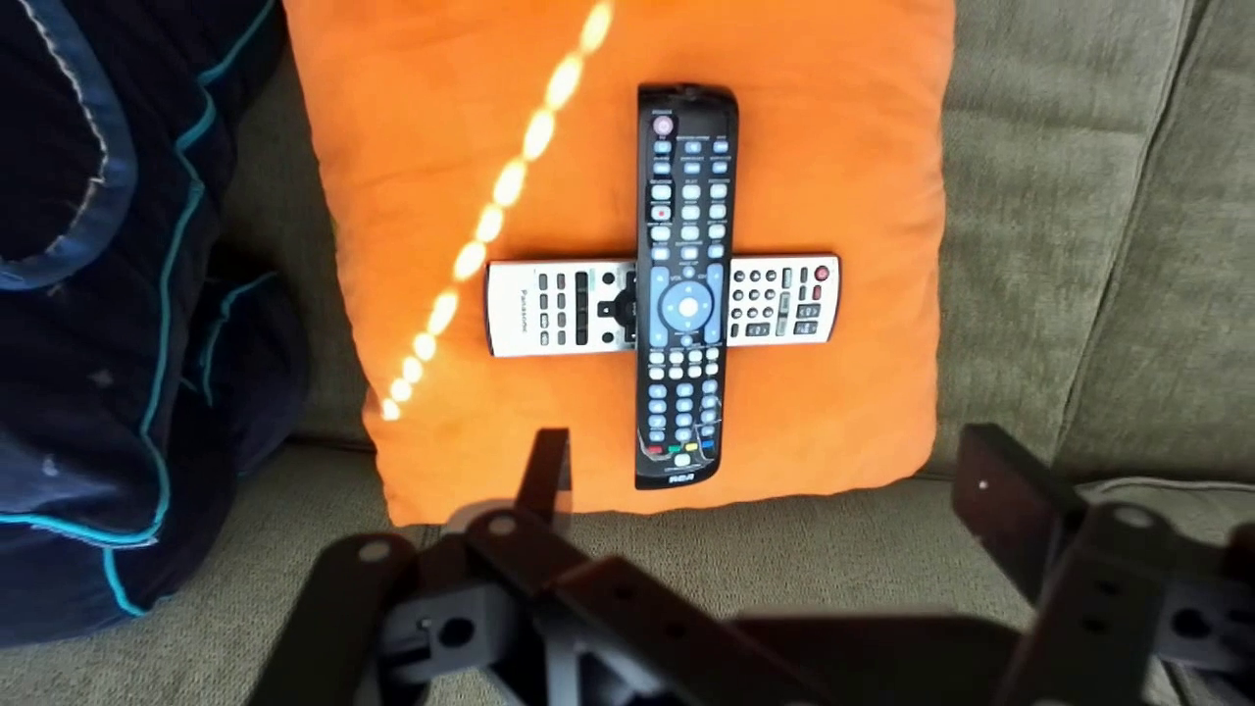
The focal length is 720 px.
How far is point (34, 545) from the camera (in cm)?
37.5
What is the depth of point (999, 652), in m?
0.088
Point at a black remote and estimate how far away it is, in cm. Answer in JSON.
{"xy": [686, 114], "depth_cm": 31.3}
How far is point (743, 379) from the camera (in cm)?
41.1
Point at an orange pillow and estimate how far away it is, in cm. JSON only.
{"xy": [425, 72], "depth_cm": 35.6}
